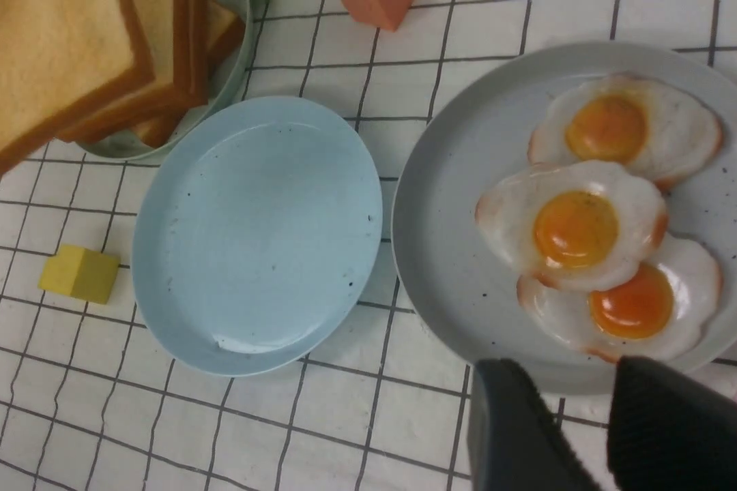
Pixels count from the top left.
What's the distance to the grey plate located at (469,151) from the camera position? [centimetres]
35.9

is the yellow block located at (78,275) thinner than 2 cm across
Nope.

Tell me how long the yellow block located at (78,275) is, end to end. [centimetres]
4.9

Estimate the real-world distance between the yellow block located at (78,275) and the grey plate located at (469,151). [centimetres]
27.8

